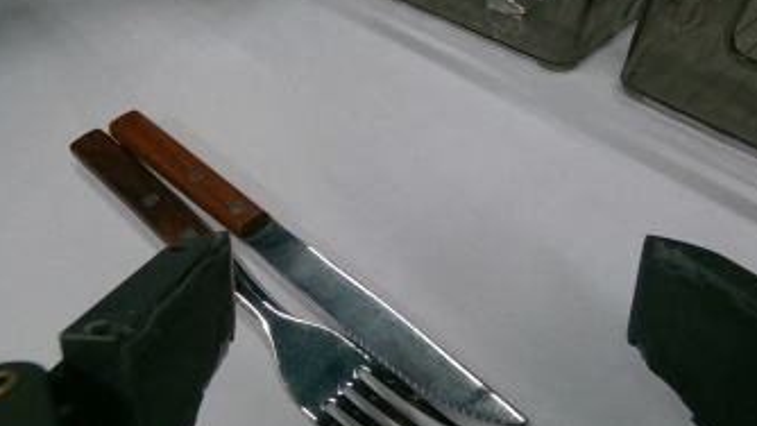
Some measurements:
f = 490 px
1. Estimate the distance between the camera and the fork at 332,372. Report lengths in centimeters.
Relative to the camera, the fork at 332,372 sits at a depth of 14.3cm.
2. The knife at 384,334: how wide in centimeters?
The span of the knife at 384,334 from edge to edge is 1.4cm.
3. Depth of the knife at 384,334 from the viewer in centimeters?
The distance between the lens and the knife at 384,334 is 14.9cm.
